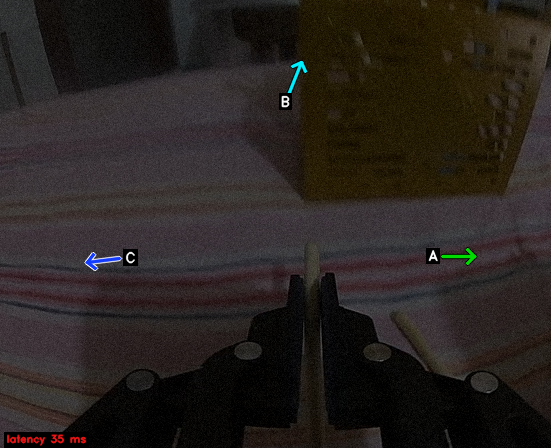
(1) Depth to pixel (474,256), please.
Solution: about 178mm
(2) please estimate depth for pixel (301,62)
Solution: about 160mm
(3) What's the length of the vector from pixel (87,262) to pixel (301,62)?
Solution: about 172mm
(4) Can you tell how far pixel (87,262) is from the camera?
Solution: about 193mm
